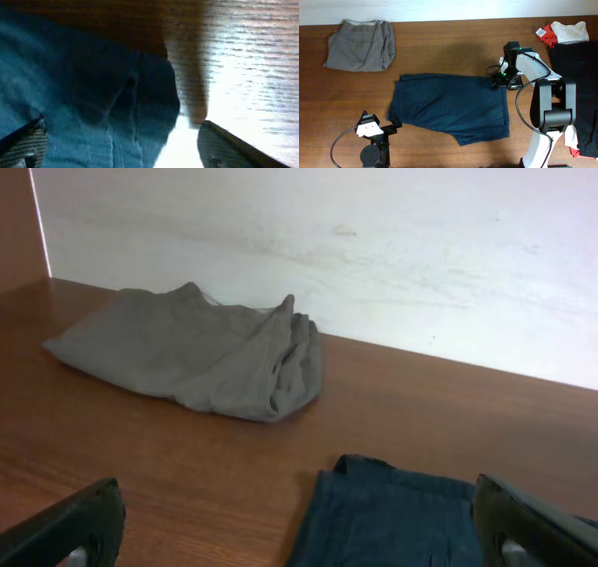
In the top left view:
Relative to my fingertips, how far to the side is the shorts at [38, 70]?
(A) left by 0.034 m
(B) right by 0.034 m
A

